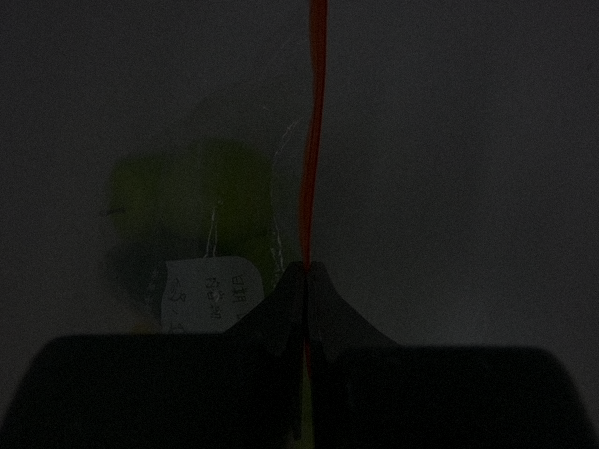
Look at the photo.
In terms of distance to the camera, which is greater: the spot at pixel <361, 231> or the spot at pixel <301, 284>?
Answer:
The spot at pixel <361, 231>
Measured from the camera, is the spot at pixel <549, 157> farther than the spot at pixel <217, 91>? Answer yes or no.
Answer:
No
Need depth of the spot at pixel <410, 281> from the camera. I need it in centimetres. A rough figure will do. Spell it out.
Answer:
Thirty centimetres
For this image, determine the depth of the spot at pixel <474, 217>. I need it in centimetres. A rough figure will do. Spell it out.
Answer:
Thirty centimetres
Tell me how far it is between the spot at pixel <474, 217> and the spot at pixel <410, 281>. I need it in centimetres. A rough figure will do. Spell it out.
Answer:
Seven centimetres
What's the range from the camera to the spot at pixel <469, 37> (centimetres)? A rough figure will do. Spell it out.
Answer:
Thirty-one centimetres
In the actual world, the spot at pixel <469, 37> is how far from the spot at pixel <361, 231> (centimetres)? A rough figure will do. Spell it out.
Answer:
Nineteen centimetres
